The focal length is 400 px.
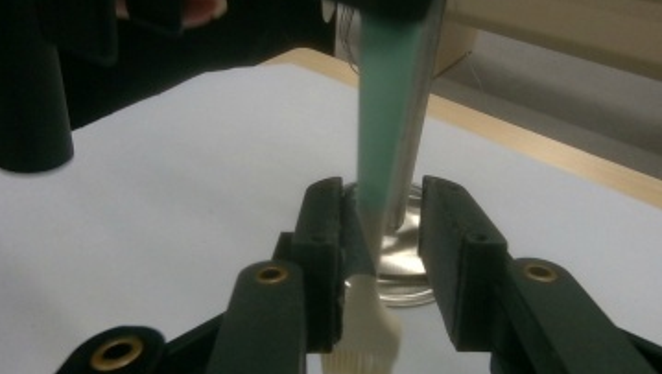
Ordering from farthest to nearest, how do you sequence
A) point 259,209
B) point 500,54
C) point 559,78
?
point 500,54
point 559,78
point 259,209

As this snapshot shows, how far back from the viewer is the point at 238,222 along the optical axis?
1.198 feet

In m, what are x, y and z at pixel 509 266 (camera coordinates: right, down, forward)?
(0.033, 0.014, 0.072)

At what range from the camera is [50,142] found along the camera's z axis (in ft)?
0.484

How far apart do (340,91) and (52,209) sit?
350 mm

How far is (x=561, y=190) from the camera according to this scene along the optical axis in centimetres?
40.8

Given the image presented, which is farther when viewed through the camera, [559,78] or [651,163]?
[559,78]

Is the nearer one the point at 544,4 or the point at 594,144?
the point at 544,4

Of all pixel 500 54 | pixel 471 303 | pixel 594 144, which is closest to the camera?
pixel 471 303

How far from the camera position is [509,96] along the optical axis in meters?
1.816

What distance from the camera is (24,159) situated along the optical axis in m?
0.145

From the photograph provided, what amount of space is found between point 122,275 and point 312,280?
0.981 ft

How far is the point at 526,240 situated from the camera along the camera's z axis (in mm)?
358

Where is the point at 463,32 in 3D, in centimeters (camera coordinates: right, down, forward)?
(67.2, -78.4, 198.8)

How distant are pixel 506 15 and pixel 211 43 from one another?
1.319 meters

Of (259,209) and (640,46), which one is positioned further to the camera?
(640,46)

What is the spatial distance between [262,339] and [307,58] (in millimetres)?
623

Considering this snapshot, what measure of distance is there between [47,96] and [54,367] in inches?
8.46

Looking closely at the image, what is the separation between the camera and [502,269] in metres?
0.073

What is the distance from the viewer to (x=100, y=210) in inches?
14.61

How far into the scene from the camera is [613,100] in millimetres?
1831

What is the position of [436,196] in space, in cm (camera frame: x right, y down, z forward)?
(2.5, 0.2, 9.4)

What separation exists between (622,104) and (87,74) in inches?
83.99
